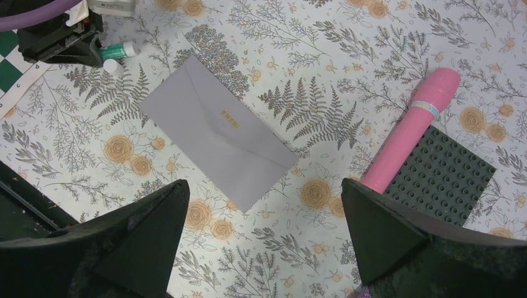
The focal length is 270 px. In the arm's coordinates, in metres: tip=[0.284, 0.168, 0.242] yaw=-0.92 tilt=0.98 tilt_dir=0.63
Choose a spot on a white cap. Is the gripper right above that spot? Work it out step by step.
White cap: pixel (114, 68)
Spot straight below the gripper: (263, 181)
Gap right in the image ≈ -0.206 m
Gap up in the image ≈ 0.160 m
Image right, in the arm's axes = (cos(yaw), sin(yaw)) = (cos(-0.92), sin(-0.92)) = (0.606, -0.796)
Image up, in the arm's axes = (-sin(yaw), cos(yaw)) = (0.796, 0.606)
Move = gap right × image right + gap up × image up = -0.206 × (0.606, -0.796) + 0.160 × (0.796, 0.606) = (0.003, 0.261) m
New position = tip + move = (0.284, 0.168) + (0.003, 0.261) = (0.287, 0.429) m
Distance to move = √(0.003² + 0.261²) = 0.261 m
Lined up (within 0.02 m)? 0.261 ≥ 0.02, so no
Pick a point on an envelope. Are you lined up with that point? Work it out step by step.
Envelope: pixel (227, 142)
Spot straight below the gripper: (263, 181)
Gap right in the image ≈ -0.051 m
Gap up in the image ≈ 0.057 m
Image right, in the arm's axes = (cos(yaw), sin(yaw)) = (cos(-0.92), sin(-0.92)) = (0.606, -0.796)
Image up, in the arm's axes = (-sin(yaw), cos(yaw)) = (0.796, 0.606)
Move = gap right × image right + gap up × image up = -0.051 × (0.606, -0.796) + 0.057 × (0.796, 0.606) = (0.014, 0.075) m
New position = tip + move = (0.284, 0.168) + (0.014, 0.075) = (0.298, 0.243) m
Distance to move = √(0.014² + 0.075²) = 0.076 m
Lined up (within 0.02 m)? 0.076 ≥ 0.02, so no
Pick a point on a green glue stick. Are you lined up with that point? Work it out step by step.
Green glue stick: pixel (125, 49)
Spot straight below the gripper: (263, 181)
Gap right in the image ≈ -0.194 m
Gap up in the image ≈ 0.188 m
Image right, in the arm's axes = (cos(yaw), sin(yaw)) = (cos(-0.92), sin(-0.92)) = (0.606, -0.796)
Image up, in the arm's axes = (-sin(yaw), cos(yaw)) = (0.796, 0.606)
Move = gap right × image right + gap up × image up = -0.194 × (0.606, -0.796) + 0.188 × (0.796, 0.606) = (0.032, 0.268) m
New position = tip + move = (0.284, 0.168) + (0.032, 0.268) = (0.316, 0.436) m
Distance to move = √(0.032² + 0.268²) = 0.270 m
Lined up (within 0.02 m)? 0.270 ≥ 0.02, so no
